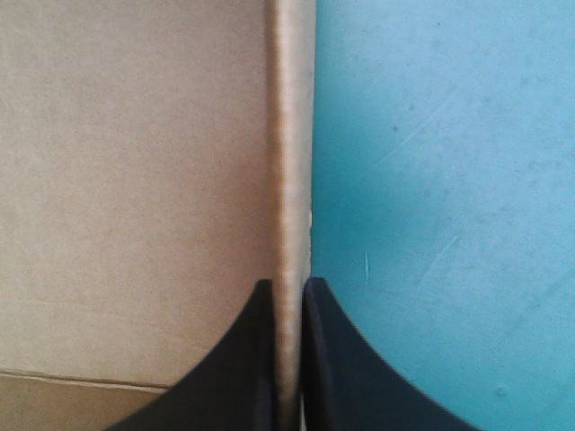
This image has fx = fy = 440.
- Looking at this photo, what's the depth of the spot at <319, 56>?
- 16.5 cm.
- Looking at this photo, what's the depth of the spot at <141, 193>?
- 17.5 cm.
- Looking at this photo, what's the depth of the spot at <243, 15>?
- 15.9 cm.
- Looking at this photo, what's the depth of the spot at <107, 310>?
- 18.8 cm.
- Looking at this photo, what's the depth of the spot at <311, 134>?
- 17.0 cm.
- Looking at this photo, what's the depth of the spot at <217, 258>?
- 17.7 cm.
